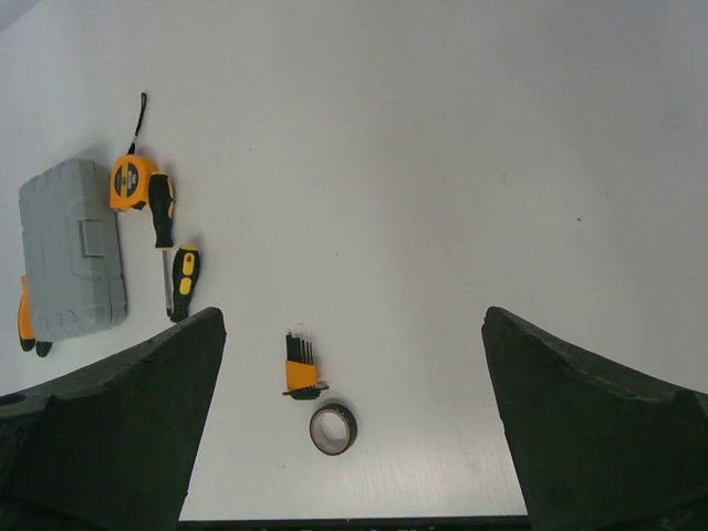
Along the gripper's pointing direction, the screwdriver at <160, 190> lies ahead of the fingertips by 27.0 centimetres.
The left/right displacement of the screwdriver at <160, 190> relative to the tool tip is 20.6 centimetres left.
